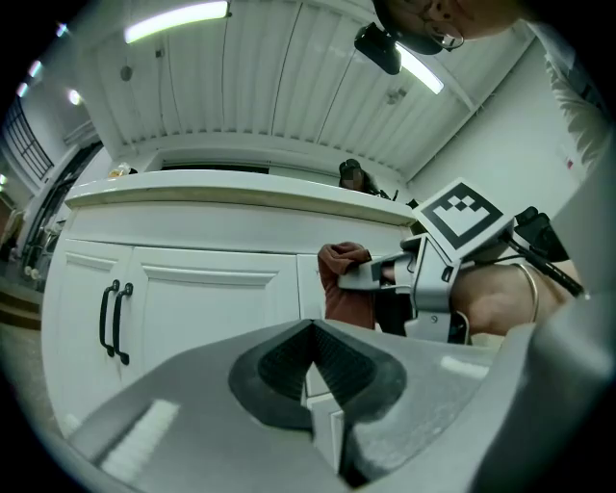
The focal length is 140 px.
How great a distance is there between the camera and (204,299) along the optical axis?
0.593ft

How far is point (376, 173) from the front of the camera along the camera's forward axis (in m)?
2.12

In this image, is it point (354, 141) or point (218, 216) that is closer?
point (218, 216)

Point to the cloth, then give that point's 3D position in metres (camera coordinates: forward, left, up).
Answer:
(347, 307), at (0.166, -0.049, -0.075)

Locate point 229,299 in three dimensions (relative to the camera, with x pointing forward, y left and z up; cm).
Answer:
(19.3, 11.6, -7.9)

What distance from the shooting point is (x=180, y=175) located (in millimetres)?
203

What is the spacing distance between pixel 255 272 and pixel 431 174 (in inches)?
119.40

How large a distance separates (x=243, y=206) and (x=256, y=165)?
7.114ft

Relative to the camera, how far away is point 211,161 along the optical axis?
5.902 ft

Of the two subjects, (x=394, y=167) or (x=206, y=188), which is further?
(x=394, y=167)

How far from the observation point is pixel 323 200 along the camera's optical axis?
0.905ft

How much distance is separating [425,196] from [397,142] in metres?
1.03

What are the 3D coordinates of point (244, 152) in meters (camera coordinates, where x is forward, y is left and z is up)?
(1.795, 0.915, 1.370)

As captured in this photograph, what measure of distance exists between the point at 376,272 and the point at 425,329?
0.232 feet

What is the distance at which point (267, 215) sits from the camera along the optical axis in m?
0.26

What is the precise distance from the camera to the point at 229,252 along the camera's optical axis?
0.22m

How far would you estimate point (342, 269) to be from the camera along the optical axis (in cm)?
16.1

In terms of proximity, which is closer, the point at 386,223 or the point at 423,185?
the point at 386,223
